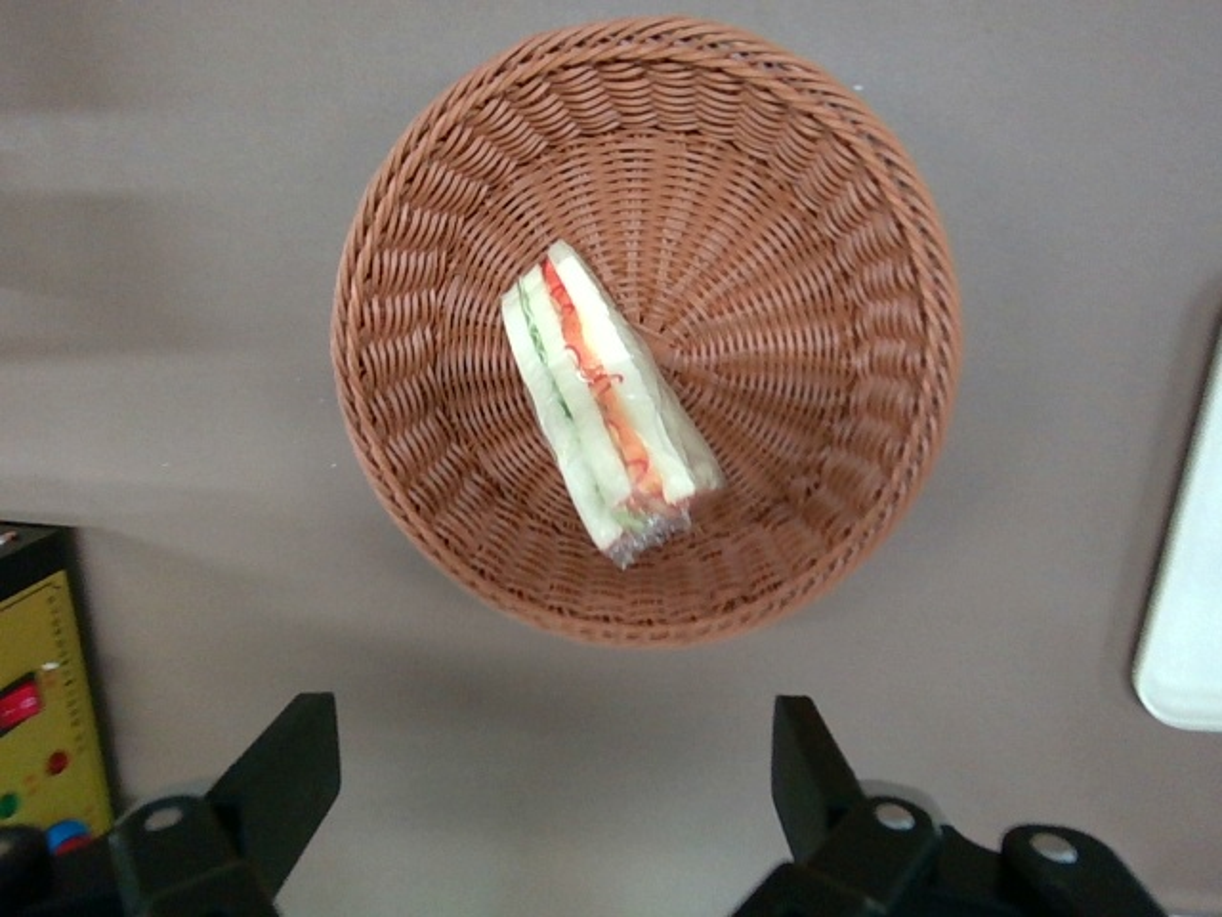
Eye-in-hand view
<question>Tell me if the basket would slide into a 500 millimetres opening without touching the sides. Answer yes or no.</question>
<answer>yes</answer>
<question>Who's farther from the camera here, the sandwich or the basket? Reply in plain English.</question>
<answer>The basket sits farther back.</answer>
